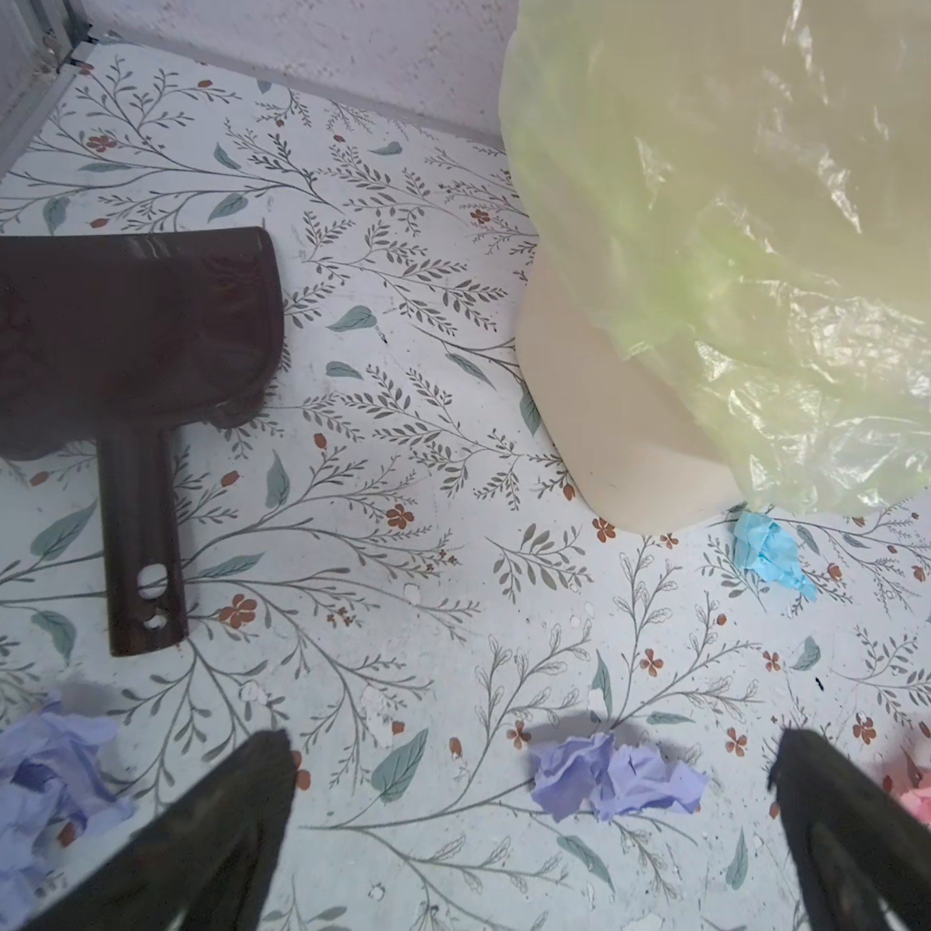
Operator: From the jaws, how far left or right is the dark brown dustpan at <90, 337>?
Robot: left by 24.5cm
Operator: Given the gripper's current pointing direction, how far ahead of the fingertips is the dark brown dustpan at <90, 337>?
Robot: 23.3cm
